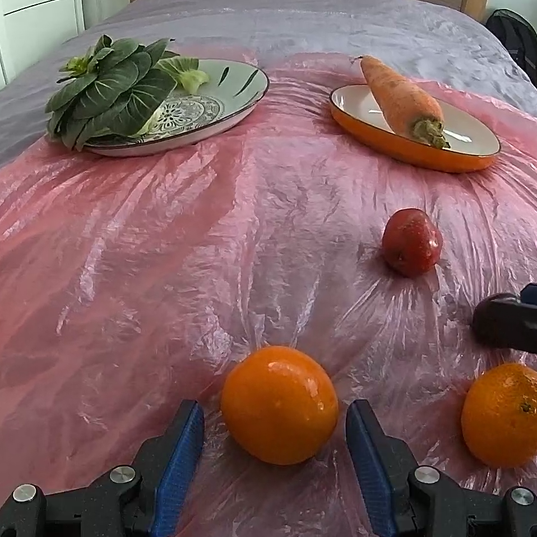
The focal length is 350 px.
1. How far is the patterned plate at column 187, row 119 located from the crinkled pink plastic sheet at column 84, row 294? Give it in inches. Roughly is fine. Number only.
8
2. Determine whether the large orange at column 277, row 397 is narrower than 1 inch. Write 1 for yes and 0 for no.
0
3. In this image, which is closer: the crinkled pink plastic sheet at column 84, row 294 or the large orange at column 277, row 397?
large orange
